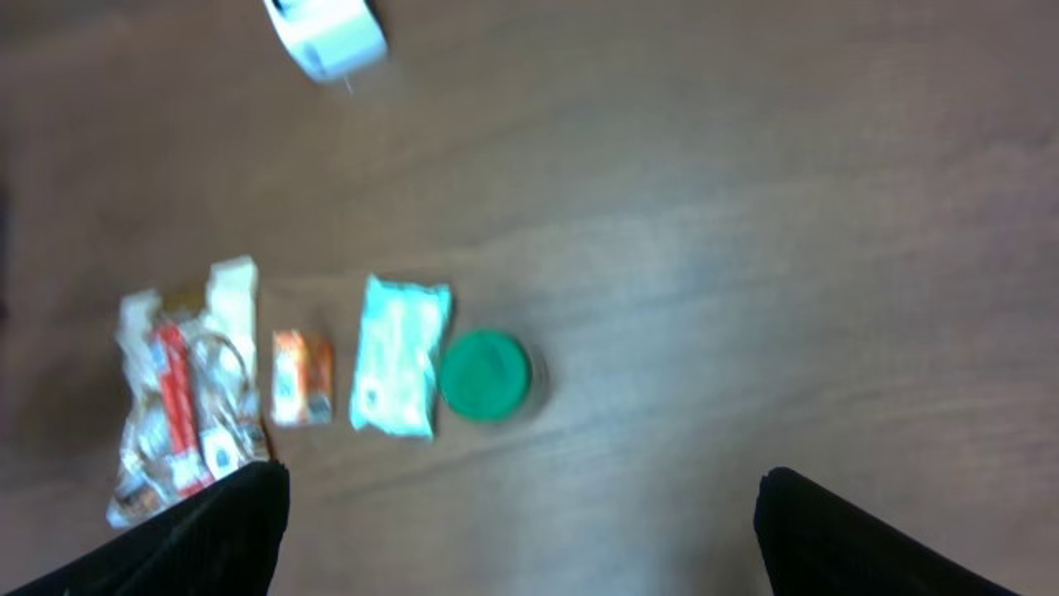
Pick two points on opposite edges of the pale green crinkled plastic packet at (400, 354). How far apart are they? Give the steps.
Physical size ≈ 12.9 cm
Endpoints: (389, 433), (410, 285)
Size in pixels = √((410 − 389)² + (433 − 285)²) = 149 px
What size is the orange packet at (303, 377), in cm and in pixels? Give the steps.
Physical size ≈ 7.6 cm
Endpoints: (302, 425), (304, 334)
Size in pixels = √((304 − 302)² + (425 − 334)²) = 91 px
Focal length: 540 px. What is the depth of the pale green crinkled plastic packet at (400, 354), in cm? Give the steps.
Depth = focal length × physical size / size in pixels = 540 × 12.9 / 149 = 46.8 cm
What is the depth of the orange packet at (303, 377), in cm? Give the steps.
Depth = focal length × physical size / size in pixels = 540 × 7.6 / 91 = 45.1 cm
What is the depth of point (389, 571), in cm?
45.2
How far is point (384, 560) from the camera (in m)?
0.46
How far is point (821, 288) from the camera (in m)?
0.42
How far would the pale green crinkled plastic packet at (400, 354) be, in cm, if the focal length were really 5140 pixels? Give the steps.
Depth = focal length × physical size / size in pixels = 5140 × 12.9 / 149 = 445.0 cm
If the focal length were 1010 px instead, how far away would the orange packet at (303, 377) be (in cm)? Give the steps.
Depth = focal length × physical size / size in pixels = 1010 × 7.6 / 91 = 84.4 cm
